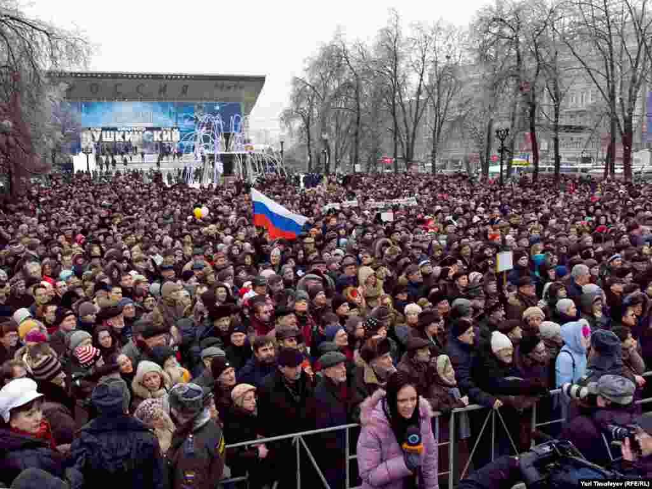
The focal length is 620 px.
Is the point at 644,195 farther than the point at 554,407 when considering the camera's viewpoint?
Yes

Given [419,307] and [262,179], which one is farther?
[262,179]

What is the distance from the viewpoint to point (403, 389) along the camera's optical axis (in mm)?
3680

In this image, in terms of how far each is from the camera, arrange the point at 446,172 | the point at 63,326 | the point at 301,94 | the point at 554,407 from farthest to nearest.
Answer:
the point at 446,172
the point at 301,94
the point at 63,326
the point at 554,407

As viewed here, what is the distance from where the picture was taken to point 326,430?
444cm

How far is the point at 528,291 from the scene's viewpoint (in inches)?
302

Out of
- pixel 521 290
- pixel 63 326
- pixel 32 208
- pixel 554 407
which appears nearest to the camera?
pixel 554 407

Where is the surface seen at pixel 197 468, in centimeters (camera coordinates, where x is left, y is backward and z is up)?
(74, -356, -128)

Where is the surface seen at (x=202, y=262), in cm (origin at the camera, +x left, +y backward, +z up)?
(197, -998, -29)

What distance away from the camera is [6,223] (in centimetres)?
1834

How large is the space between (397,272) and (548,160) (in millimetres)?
68821

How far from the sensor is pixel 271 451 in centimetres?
441

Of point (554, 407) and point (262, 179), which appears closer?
point (554, 407)

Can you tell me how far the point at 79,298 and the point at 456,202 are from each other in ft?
44.6

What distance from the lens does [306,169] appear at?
7769 centimetres

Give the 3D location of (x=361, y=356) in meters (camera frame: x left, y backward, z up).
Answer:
(-0.30, -5.12, -0.92)

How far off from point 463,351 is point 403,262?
4.38 m

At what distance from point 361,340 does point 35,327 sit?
10.4ft

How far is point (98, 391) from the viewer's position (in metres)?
3.42

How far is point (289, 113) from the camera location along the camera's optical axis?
5234cm

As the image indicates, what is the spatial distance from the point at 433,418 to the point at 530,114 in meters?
27.4

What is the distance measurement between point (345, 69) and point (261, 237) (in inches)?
1477

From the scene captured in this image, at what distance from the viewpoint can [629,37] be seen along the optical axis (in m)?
46.7
